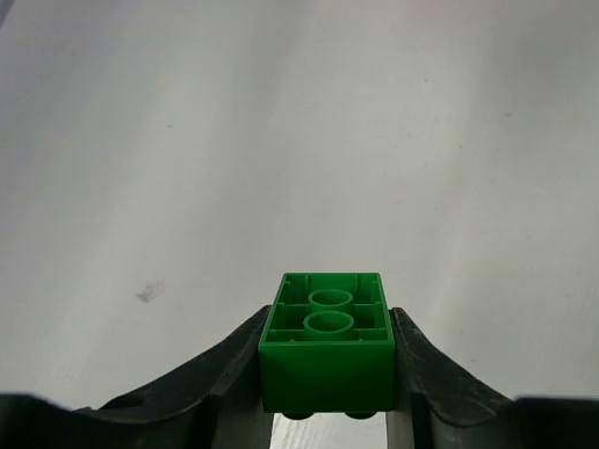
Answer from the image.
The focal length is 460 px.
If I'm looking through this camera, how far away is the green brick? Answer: 10.4 cm
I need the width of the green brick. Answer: 3.1 cm
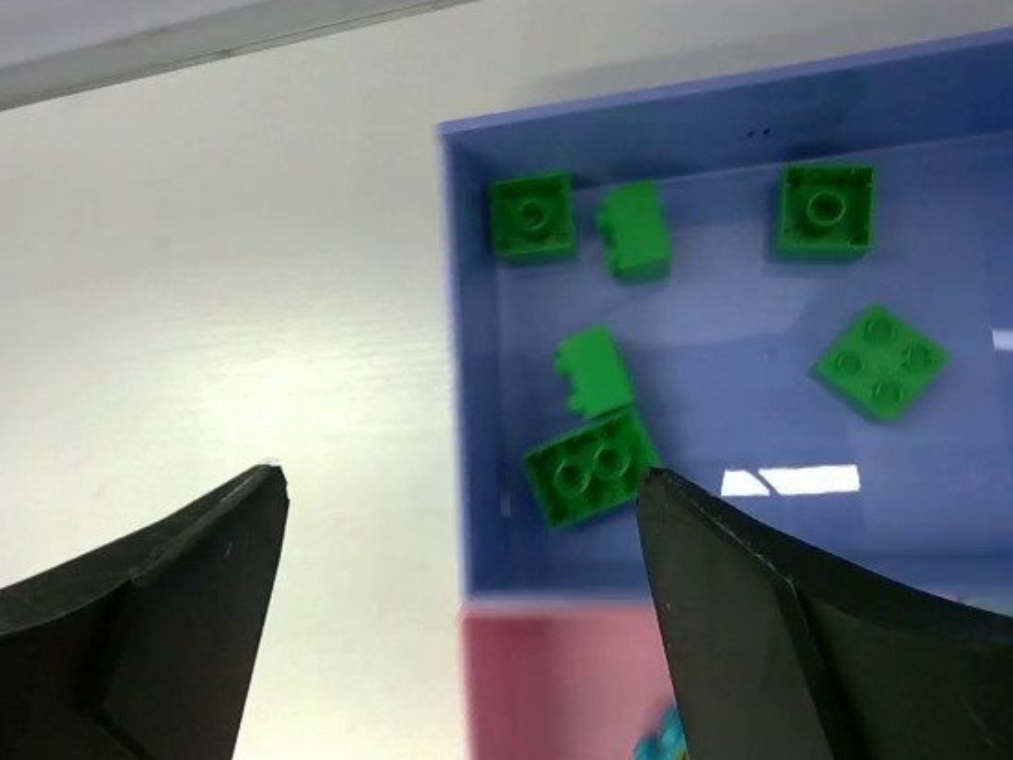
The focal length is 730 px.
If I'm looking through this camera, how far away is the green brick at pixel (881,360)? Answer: 25.9 cm
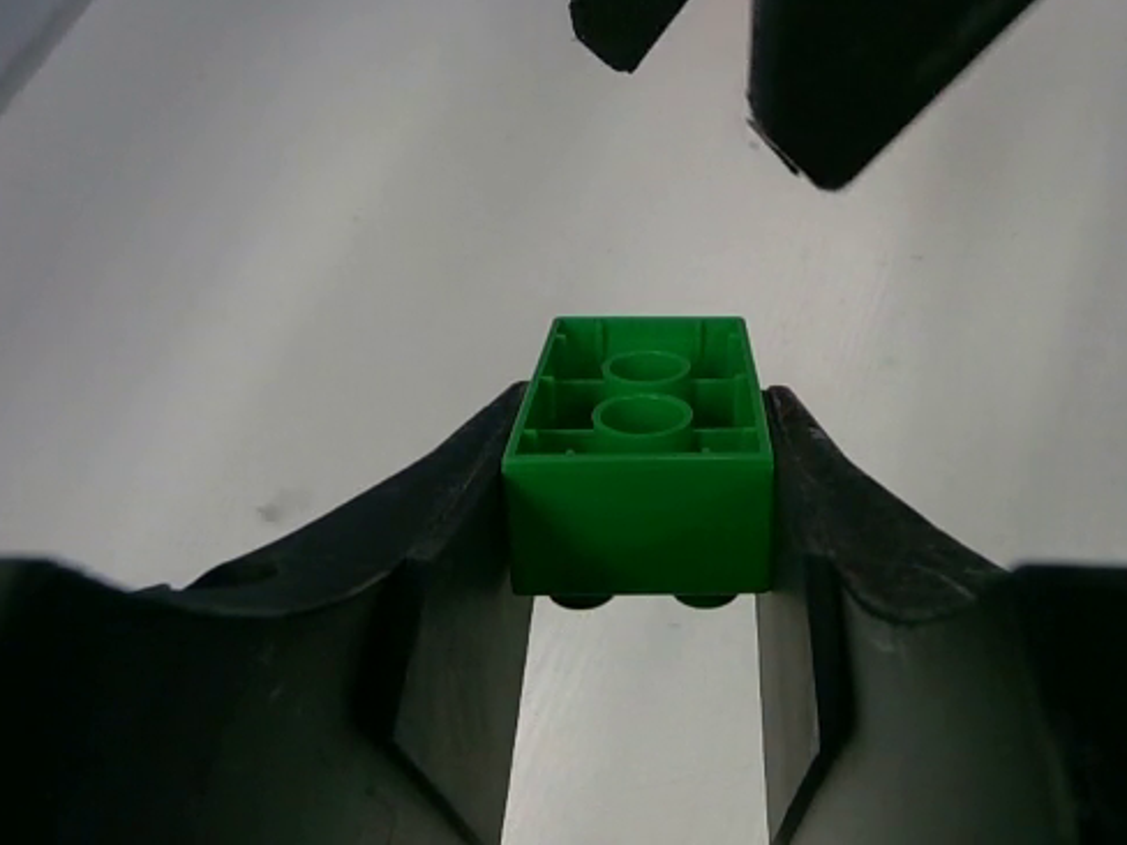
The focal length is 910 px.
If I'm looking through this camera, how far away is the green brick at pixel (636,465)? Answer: 10.5 cm
